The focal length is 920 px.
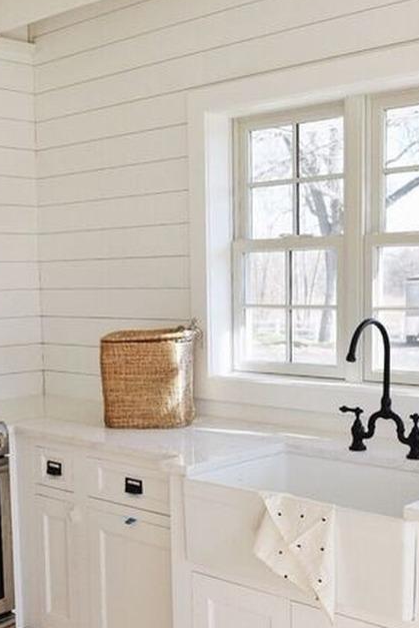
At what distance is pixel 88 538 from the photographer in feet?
10.6

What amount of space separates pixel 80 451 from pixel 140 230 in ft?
3.47

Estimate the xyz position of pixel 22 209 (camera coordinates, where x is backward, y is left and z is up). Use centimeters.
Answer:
(-426, 86, 48)

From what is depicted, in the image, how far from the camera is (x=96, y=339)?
13.4ft

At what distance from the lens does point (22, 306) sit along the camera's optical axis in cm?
426

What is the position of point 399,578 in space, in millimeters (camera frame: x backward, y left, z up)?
(-2255, -468, -651)

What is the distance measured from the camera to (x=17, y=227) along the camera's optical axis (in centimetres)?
424

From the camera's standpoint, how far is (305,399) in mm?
3347

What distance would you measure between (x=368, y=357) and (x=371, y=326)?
112 mm

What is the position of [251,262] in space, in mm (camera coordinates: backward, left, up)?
(-3698, -167, 201)

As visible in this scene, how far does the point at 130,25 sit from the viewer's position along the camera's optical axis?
3.85m

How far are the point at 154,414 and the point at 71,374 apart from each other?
95 cm

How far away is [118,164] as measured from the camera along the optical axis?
12.9ft

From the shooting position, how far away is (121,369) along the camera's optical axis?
11.0 ft

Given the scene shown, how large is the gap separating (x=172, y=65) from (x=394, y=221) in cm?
113

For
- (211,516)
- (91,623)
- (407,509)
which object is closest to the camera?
(407,509)

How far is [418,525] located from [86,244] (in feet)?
7.49

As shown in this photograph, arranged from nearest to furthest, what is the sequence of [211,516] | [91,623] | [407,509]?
[407,509] < [211,516] < [91,623]

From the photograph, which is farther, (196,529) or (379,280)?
(379,280)

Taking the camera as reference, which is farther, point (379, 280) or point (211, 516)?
point (379, 280)

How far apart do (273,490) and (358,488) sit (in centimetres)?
32

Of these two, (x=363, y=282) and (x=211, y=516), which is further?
(x=363, y=282)

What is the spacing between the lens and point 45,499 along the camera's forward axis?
342cm
